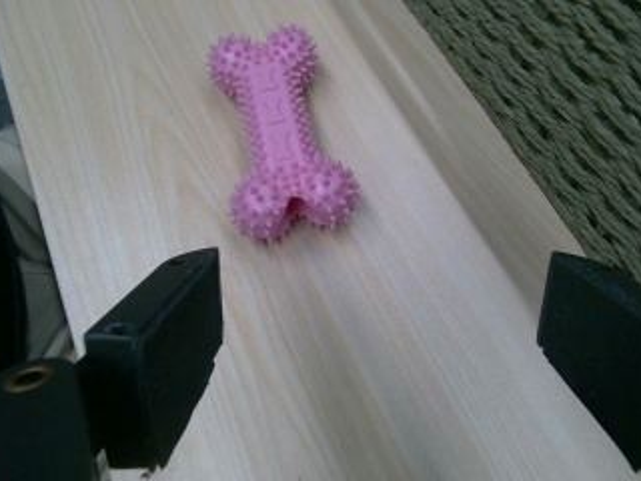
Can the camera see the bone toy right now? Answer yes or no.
Yes.

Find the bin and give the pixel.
Bin not visible.

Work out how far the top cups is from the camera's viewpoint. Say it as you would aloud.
Can't see any top cups.

